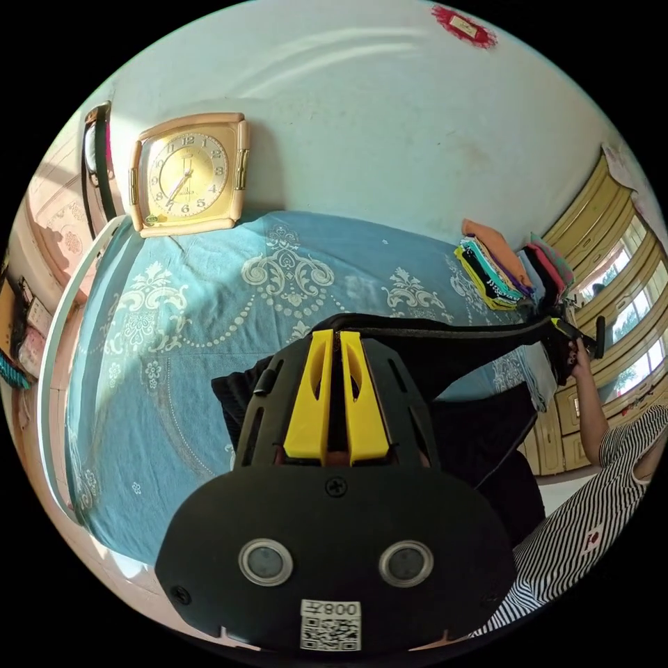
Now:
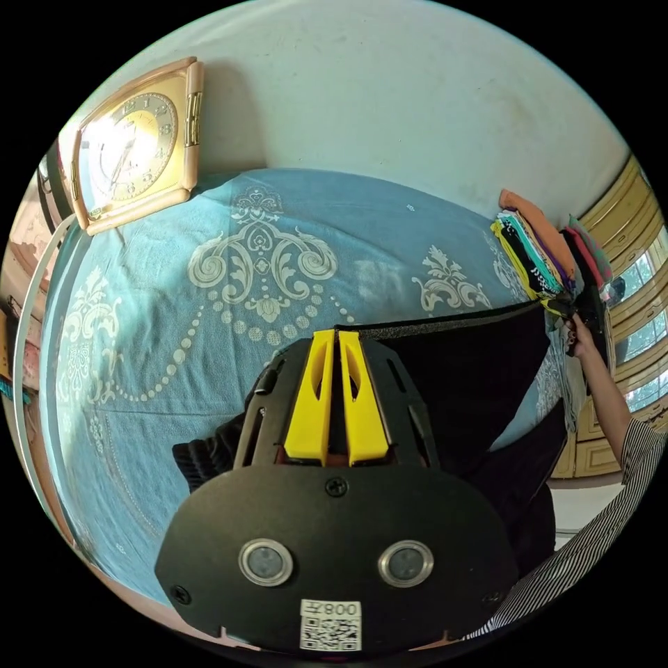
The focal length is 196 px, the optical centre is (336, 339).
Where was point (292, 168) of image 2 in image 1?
[303, 211]
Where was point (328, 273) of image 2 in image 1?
[329, 282]
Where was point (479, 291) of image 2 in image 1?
[434, 296]
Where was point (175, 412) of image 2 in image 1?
[233, 353]
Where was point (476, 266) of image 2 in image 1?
[434, 280]
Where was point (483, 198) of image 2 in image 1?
[448, 228]
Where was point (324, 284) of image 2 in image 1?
[327, 288]
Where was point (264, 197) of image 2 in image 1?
[286, 232]
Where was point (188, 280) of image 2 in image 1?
[242, 279]
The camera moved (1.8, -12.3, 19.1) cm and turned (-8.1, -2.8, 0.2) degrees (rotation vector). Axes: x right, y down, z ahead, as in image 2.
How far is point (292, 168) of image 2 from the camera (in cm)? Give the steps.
Match in image 1: (303, 211)
Lens distortion: too large to triangulate
Depth ≈ 40.2 cm
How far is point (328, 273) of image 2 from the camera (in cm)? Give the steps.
Match in image 1: (329, 282)
Lens distortion: small
With the camera's turn undone = (329, 282) rotated by (8.1, 2.8, -0.2) degrees = (338, 250)
Parallax in y = 250 - 273 = -23 px
Pixels from centre = 250 - 339 = -89 px
Depth = (focal length * move down - pixels from centre * move ahead) / parallax = (196 * (-12.3) - (-89) * 19.1) / (-23) = (-2410.8 - (-1699.9)) / (-23) = -710.9 / (-23) = 30.9 cm
